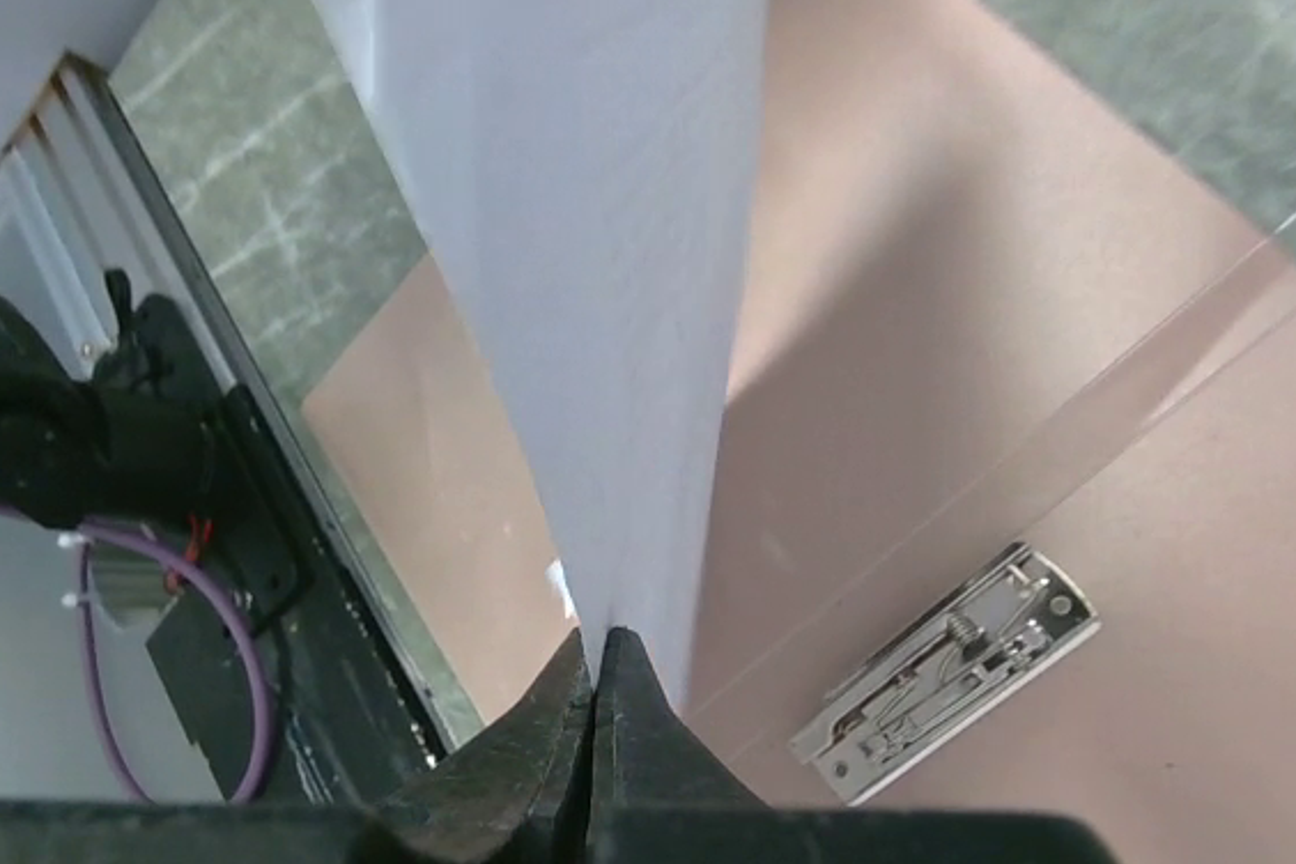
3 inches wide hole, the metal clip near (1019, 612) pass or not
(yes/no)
yes
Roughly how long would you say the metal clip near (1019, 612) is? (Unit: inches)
~3.9 inches
